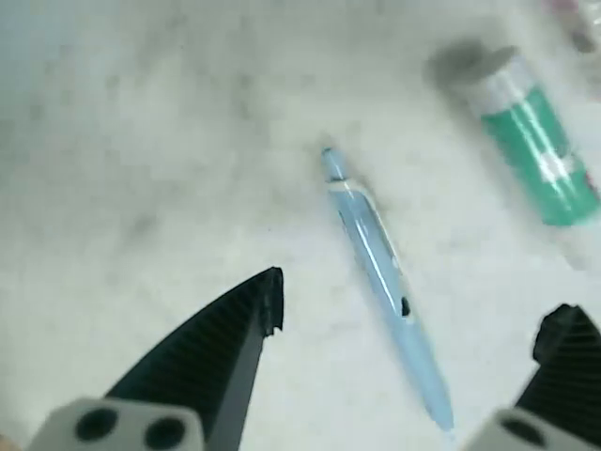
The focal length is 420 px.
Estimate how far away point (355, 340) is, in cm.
19.0
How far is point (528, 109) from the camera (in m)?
0.143
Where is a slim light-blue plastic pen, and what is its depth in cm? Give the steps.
Pixel: (376, 240)
Opposite edges: (376, 294), (403, 282)
Apparent size = sqrt((403 - 376)**2 + (294 - 282)**2) = 30 px
True size ~ 1.3 cm
Depth = focal length * true size / apparent size = 420 * 1.3 / 30 = 18.2 cm
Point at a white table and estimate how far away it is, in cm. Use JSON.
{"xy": [142, 141], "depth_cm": 15.5}
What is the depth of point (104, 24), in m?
0.141
